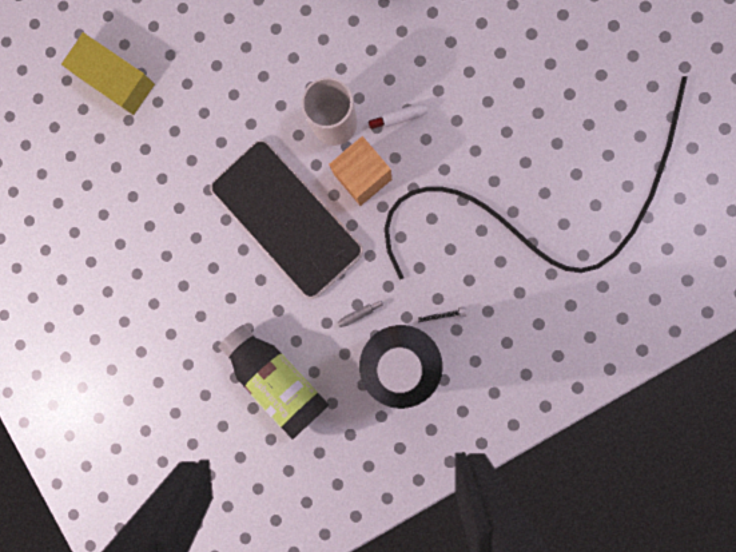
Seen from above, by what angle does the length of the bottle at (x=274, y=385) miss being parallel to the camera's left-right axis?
47 degrees
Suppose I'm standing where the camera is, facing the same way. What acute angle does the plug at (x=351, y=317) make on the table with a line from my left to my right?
27 degrees
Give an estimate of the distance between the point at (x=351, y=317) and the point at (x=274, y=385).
9.2 centimetres
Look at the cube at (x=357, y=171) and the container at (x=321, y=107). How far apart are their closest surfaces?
1.5 centimetres
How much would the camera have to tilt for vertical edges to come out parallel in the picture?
83 degrees
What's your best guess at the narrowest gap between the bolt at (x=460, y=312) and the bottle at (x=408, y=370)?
0.5 centimetres
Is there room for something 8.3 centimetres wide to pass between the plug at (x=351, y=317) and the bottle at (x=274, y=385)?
no
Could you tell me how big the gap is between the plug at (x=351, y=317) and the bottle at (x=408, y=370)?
1.9 centimetres
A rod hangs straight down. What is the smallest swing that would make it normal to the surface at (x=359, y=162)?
0 degrees
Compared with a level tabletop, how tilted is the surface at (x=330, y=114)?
0 degrees
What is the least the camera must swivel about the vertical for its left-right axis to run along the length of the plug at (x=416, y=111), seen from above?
15 degrees
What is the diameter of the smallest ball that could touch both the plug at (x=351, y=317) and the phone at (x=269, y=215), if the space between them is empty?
2.9 centimetres
